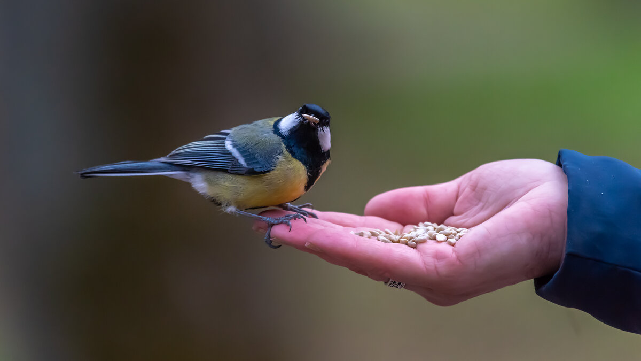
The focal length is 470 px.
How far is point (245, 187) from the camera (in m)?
0.249
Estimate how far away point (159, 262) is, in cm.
35.5
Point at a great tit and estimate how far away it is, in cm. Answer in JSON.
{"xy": [249, 163], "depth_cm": 24.9}
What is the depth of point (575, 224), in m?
0.190
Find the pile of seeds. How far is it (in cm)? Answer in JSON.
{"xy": [417, 234], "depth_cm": 24.3}
